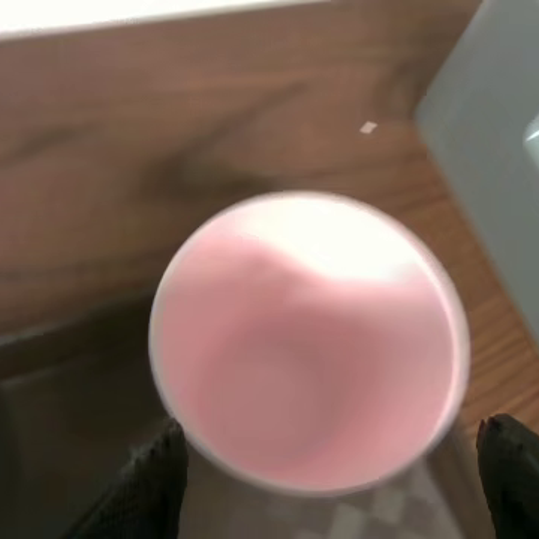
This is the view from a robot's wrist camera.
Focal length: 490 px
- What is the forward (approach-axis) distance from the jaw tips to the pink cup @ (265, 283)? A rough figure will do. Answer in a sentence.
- The forward distance from the fingertips along the approach axis to the pink cup @ (265, 283) is 5cm.
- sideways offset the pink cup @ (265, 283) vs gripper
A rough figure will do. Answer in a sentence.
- Relative to the jaws, the side-to-side position of the pink cup @ (265, 283) is 2cm to the left.
